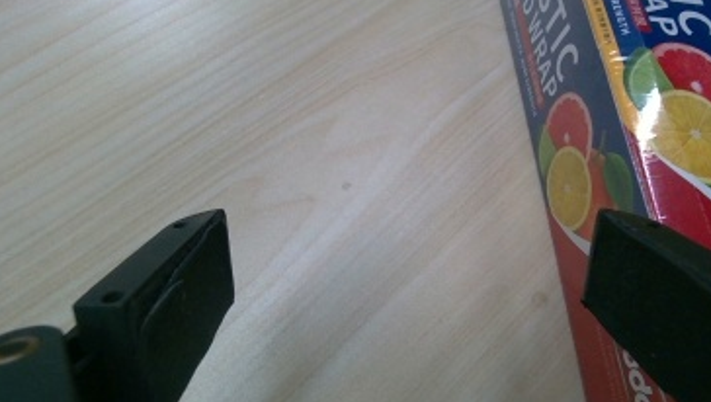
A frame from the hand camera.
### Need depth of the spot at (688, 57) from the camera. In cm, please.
13.5 cm

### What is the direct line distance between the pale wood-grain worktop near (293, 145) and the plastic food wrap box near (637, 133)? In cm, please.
12.2 cm

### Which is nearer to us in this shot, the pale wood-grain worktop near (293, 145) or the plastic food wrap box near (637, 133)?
The plastic food wrap box

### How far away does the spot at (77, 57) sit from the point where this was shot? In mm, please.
184 mm

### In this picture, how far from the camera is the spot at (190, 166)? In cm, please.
16.9 cm

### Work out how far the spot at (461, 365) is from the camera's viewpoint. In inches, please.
5.8 in

